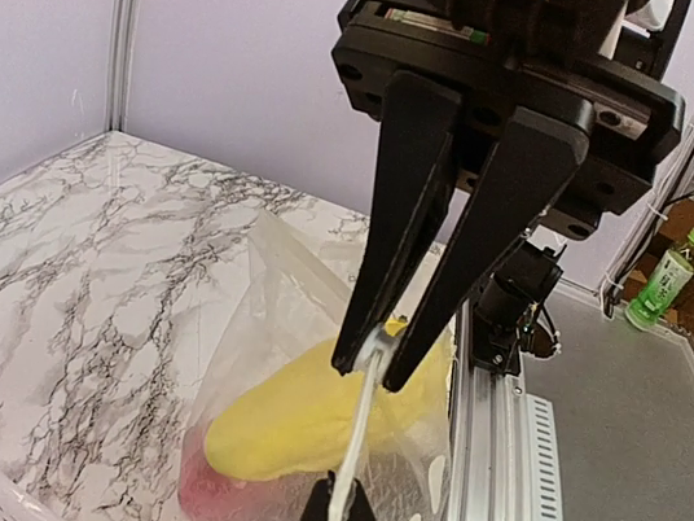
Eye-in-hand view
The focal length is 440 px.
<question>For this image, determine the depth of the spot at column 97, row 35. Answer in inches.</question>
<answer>About 25.2 in from the camera.</answer>
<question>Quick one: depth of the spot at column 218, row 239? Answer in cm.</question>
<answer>56.6 cm, roughly.</answer>
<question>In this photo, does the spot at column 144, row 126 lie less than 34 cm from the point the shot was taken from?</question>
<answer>no</answer>
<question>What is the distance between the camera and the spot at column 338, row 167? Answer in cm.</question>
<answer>Looks like 74.2 cm.</answer>
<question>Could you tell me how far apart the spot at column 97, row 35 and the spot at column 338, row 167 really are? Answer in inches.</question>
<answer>The distance is about 20.4 in.</answer>
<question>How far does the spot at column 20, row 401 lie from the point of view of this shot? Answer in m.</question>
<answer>0.293 m, roughly.</answer>
